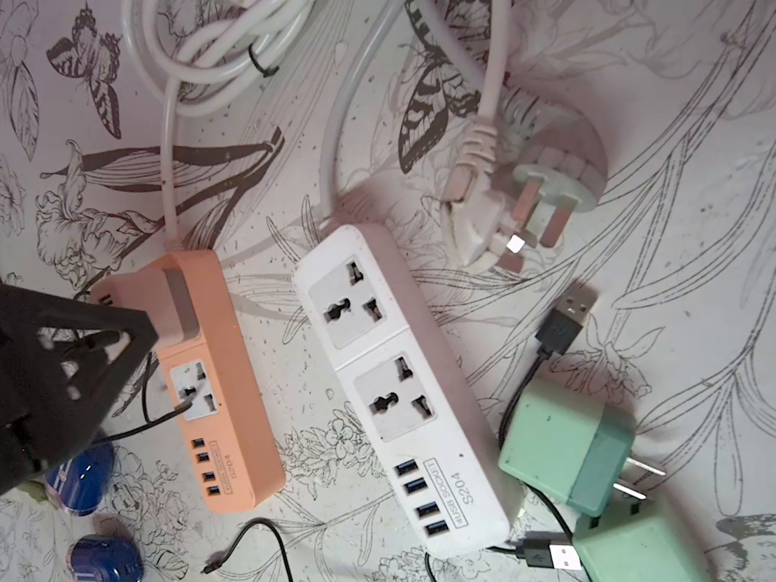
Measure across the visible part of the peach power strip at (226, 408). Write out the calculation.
Physical size ≈ 15.1 cm
Edge pixels: (148, 266), (273, 493)
Apparent size = √((273 - 148)² + (493 - 266)²) = 259 px
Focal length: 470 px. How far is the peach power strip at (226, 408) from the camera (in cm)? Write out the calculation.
Depth = focal length × physical size / apparent size = 470 × 15.1 / 259 = 27.4 cm
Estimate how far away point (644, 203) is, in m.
0.192
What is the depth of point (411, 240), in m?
0.243
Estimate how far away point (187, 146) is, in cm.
30.6
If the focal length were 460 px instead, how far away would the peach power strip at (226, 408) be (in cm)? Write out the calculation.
Depth = focal length × physical size / apparent size = 460 × 15.1 / 259 = 26.8 cm
